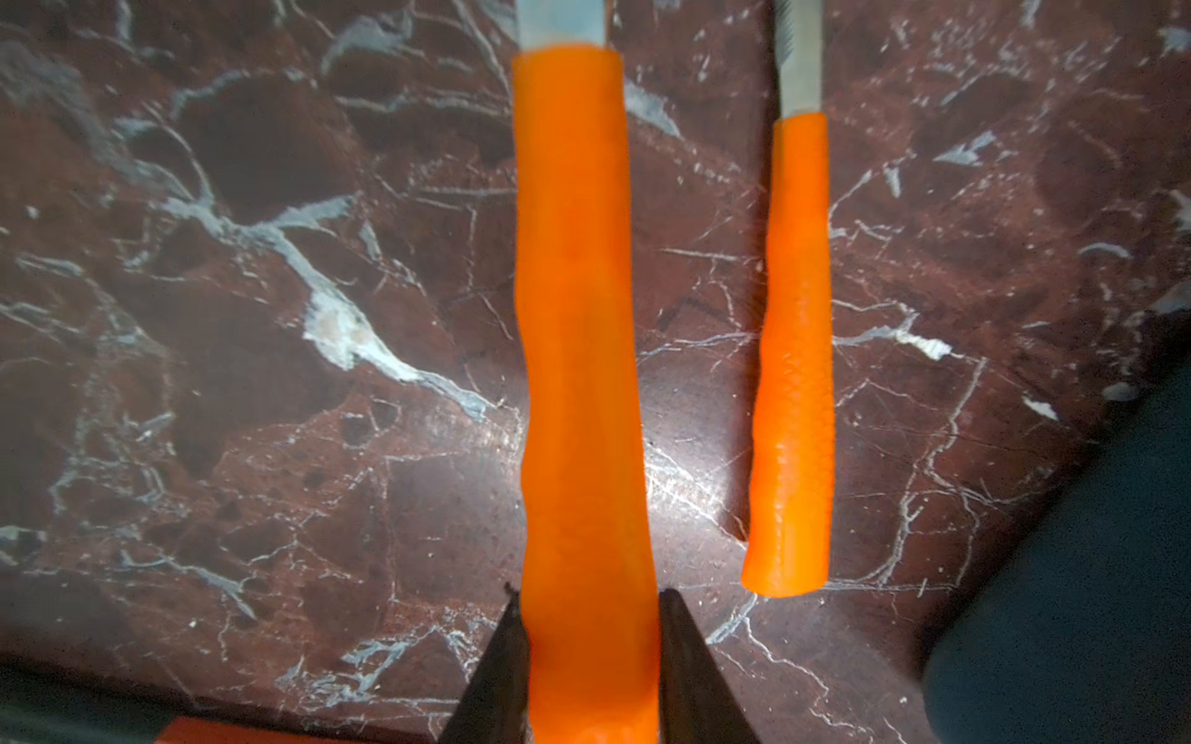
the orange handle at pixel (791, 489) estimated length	5.7 inches.
